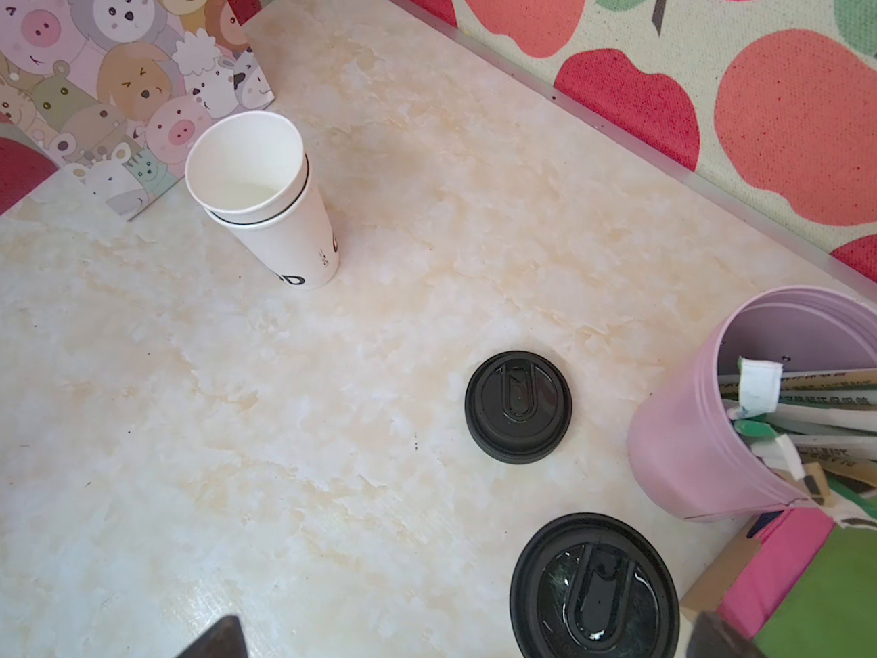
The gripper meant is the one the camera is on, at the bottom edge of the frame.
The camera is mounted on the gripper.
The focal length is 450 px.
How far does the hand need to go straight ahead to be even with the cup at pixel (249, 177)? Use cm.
32.6cm

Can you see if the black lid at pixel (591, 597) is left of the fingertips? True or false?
False

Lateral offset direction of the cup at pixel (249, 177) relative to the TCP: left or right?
Left

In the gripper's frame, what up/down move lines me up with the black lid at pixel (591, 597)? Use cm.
Down: 10.9cm

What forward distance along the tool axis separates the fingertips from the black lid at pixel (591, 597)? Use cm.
10.3cm

